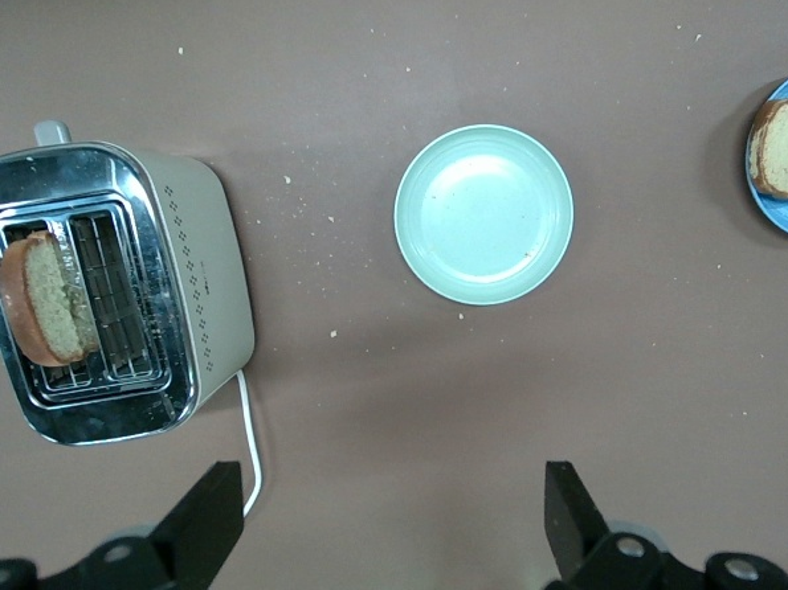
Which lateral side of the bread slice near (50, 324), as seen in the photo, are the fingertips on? Right.
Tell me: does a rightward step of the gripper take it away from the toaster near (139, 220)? Yes.
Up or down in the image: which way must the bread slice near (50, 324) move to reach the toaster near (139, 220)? Up.
